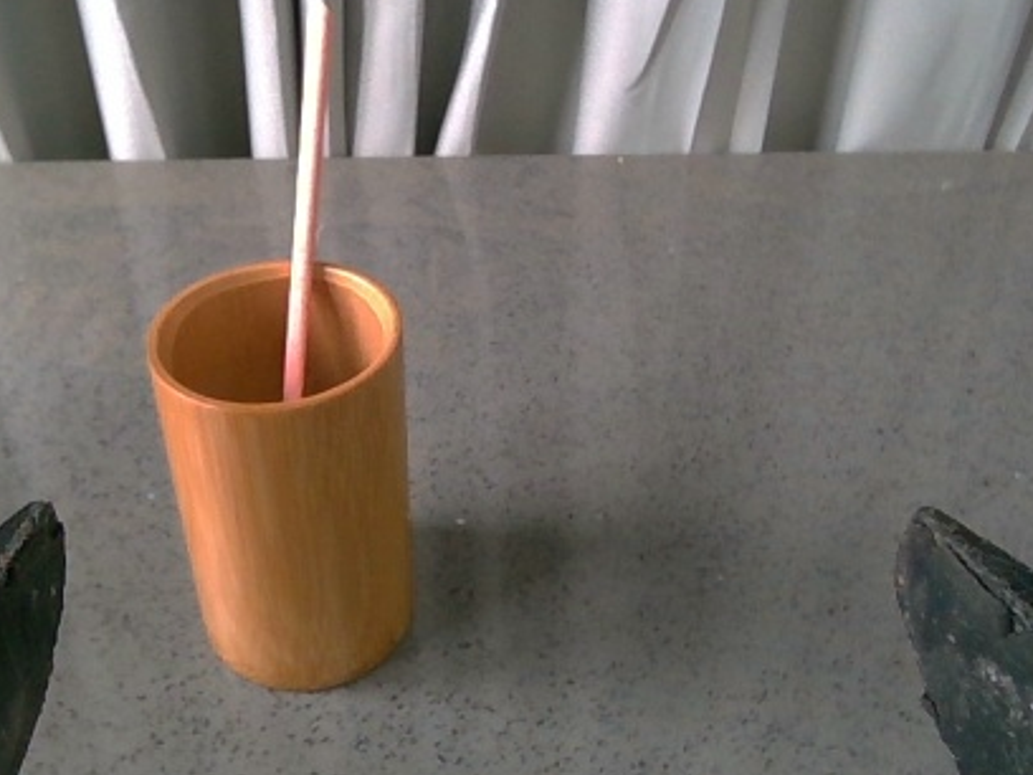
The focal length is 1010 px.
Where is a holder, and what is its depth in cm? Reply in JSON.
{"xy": [284, 500], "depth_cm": 30.4}
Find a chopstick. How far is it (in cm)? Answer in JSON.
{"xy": [310, 196], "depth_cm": 34.0}
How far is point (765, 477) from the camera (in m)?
0.440
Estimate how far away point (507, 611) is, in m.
0.383
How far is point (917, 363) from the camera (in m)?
0.505
